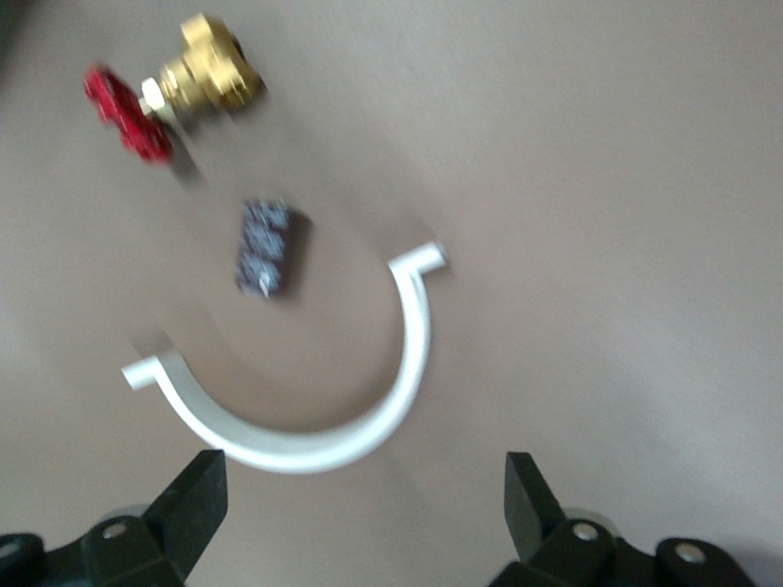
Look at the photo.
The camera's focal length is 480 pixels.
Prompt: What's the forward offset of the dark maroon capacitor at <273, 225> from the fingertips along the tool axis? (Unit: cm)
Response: 8.9

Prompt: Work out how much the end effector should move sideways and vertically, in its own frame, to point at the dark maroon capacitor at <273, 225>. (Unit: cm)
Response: left by 5.3, up by 9.3

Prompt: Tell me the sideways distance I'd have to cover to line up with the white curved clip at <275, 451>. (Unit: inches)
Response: left by 2.3

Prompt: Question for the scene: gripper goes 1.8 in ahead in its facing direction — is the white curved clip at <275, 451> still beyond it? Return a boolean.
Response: true

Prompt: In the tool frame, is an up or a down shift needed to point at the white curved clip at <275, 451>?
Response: down

